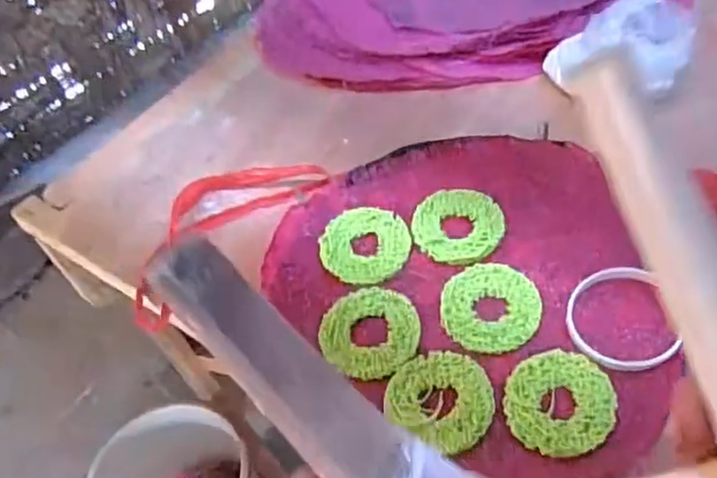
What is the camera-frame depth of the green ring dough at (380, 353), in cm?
51.0
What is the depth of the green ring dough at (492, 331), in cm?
51.3
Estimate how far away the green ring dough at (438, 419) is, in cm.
47.2
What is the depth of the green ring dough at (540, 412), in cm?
46.0
